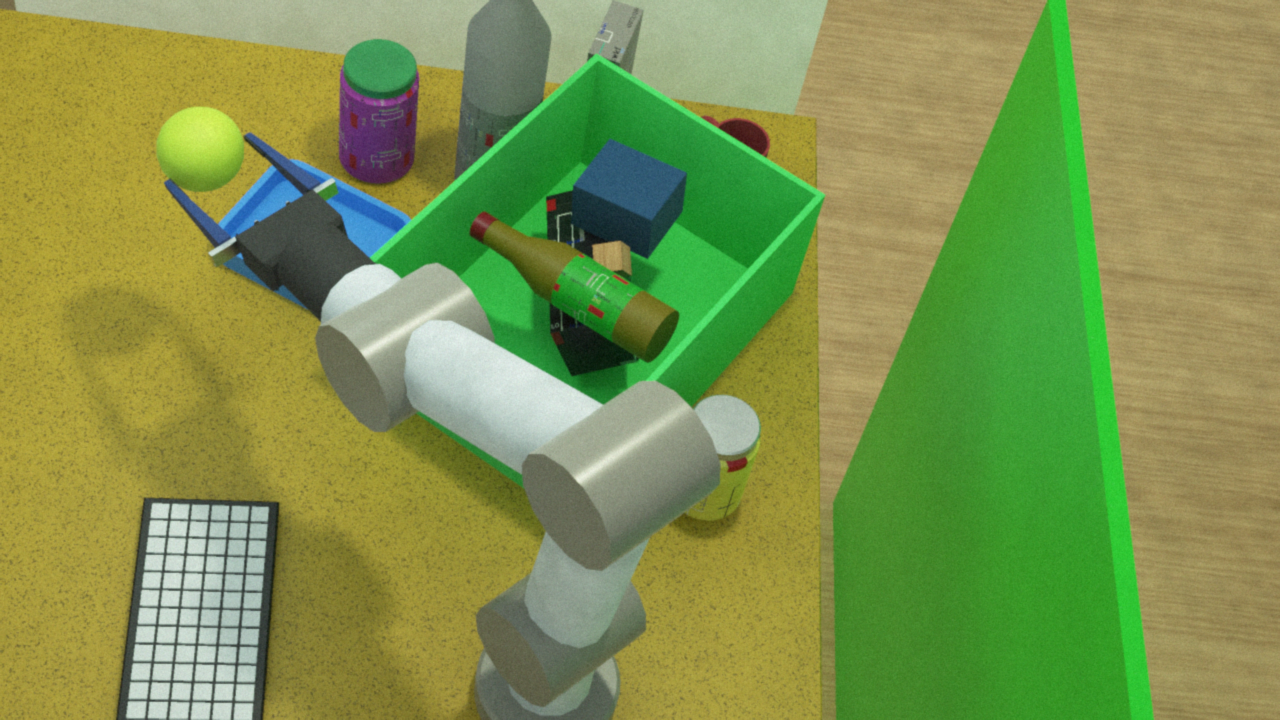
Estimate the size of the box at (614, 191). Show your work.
Physical span ≈ 11.0 cm
Edge pixels: (580, 176), (675, 219)
Span in pixels = √((675 - 580)² + (219 - 176)²) = 104 px
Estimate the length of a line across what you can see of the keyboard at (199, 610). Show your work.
Physical span ≈ 13.0 cm
Edge pixels: (130, 605), (270, 616)
Span in pixels = √((270 - 130)² + (616 - 605)²) = 140 px
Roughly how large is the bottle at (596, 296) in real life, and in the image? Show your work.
Physical span ≈ 23.8 cm
Edge pixels: (473, 221), (668, 340)
Span in pixels = √((668 - 473)² + (340 - 221)²) = 228 px
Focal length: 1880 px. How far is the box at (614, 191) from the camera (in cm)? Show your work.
Distance from the camera = focal length · physical span / span in pixels = 1880 · 11.0 / 104 = 198.8 cm
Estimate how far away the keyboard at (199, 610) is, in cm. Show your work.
Distance from the camera = focal length · physical span / span in pixels = 1880 · 13.0 / 140 = 174.6 cm
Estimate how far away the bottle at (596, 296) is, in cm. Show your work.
Distance from the camera = focal length · physical span / span in pixels = 1880 · 23.8 / 228 = 196.2 cm
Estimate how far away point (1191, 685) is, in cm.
289.8
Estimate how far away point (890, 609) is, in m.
2.52
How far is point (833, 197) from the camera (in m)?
3.38
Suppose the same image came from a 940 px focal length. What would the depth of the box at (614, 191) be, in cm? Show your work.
Distance from the camera = focal length · physical span / span in pixels = 940 · 11.0 / 104 = 99.4 cm
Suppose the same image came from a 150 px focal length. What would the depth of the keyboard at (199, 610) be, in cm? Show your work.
Distance from the camera = focal length · physical span / span in pixels = 150 · 13.0 / 140 = 13.9 cm
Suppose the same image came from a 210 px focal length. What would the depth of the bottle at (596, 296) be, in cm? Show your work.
Distance from the camera = focal length · physical span / span in pixels = 210 · 23.8 / 228 = 21.9 cm
